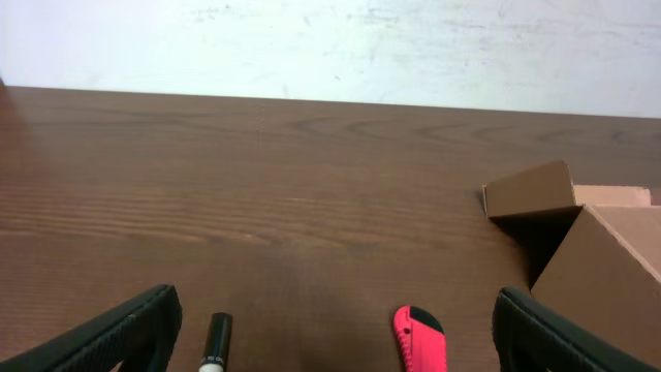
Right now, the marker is 17.1cm from the gripper tips.
